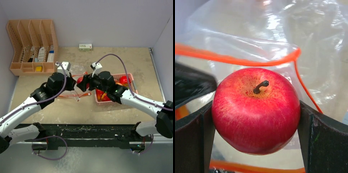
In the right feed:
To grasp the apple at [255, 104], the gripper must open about 7.1 cm.
